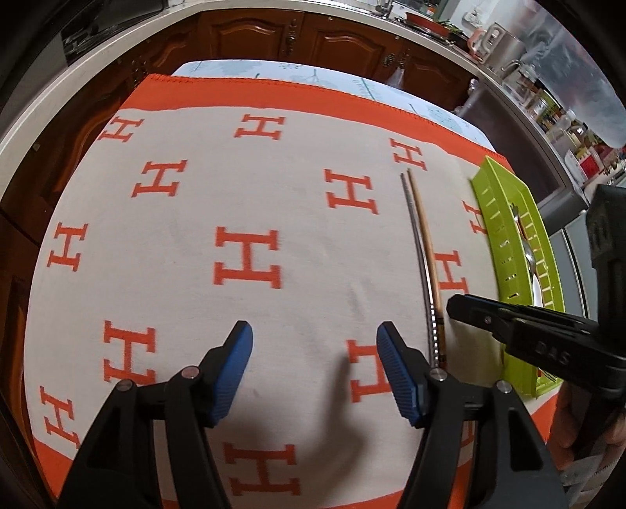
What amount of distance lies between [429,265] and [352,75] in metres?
0.386

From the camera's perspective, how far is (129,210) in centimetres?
15.8

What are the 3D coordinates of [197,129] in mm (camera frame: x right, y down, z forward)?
(-121, -145, 206)

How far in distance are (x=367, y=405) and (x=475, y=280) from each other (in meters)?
0.167

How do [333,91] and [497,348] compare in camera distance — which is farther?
[333,91]

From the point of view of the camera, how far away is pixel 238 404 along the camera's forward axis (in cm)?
12.8

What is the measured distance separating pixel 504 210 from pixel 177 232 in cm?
33.6

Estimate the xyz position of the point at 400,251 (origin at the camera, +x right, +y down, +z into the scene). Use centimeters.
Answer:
(7.6, -1.1, 19.6)

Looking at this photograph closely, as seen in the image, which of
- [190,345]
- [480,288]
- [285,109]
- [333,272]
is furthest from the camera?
[285,109]

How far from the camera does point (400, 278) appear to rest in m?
0.186

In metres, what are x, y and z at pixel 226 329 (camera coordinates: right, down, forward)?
(-0.055, 0.042, 0.145)

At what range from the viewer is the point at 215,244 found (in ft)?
0.540

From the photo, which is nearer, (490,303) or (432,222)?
(490,303)

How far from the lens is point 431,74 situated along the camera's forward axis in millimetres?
651

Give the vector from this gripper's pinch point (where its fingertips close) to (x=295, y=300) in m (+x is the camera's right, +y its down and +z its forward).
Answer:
(-0.010, -0.011, 0.031)

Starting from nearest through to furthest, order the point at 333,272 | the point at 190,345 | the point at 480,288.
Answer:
the point at 190,345 < the point at 333,272 < the point at 480,288

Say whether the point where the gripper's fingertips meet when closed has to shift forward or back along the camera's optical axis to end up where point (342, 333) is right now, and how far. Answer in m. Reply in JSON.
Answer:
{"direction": "forward", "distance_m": 0.029}

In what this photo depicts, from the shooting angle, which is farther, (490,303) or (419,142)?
(419,142)

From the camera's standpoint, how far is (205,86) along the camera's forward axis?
23.9 cm

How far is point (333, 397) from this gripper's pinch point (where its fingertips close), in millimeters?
56

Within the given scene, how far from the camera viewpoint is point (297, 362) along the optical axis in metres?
0.146

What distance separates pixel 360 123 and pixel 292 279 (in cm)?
22.1

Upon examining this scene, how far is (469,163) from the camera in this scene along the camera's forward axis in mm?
298

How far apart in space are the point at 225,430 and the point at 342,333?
0.104 m

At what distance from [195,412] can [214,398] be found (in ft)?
0.034

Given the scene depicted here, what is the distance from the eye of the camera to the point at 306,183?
20.3 cm

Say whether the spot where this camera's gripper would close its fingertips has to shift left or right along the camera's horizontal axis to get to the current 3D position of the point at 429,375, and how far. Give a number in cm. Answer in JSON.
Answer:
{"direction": "right", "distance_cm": 4.4}
